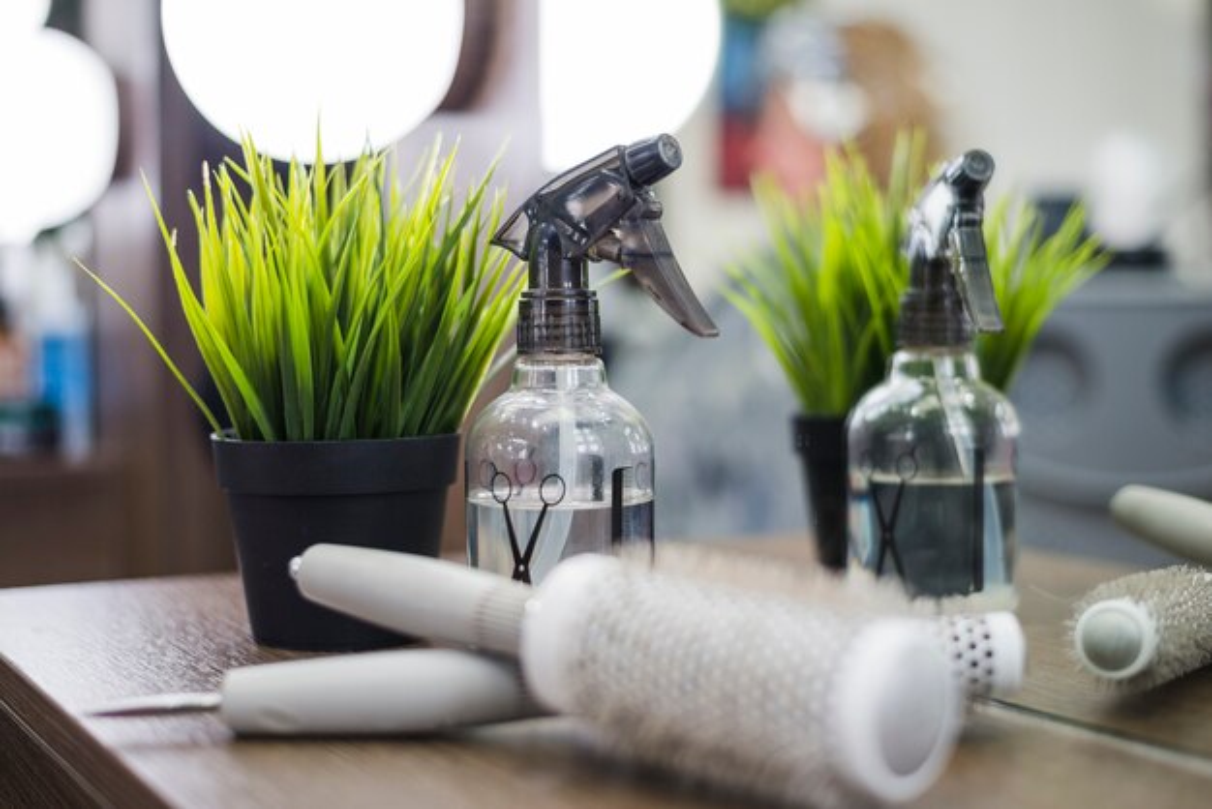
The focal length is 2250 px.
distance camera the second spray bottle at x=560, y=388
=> It's 84.6 cm away.
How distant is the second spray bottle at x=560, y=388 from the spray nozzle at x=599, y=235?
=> 6.2 cm
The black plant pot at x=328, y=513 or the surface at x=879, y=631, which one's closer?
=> The surface at x=879, y=631 is closer.
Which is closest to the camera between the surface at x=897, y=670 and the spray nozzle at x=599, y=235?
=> Closer: the surface at x=897, y=670
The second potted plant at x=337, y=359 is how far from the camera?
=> Maybe 85.4 cm.
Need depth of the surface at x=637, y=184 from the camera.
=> The surface at x=637, y=184 sits about 81.8 cm away.
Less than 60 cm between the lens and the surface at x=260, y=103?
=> No
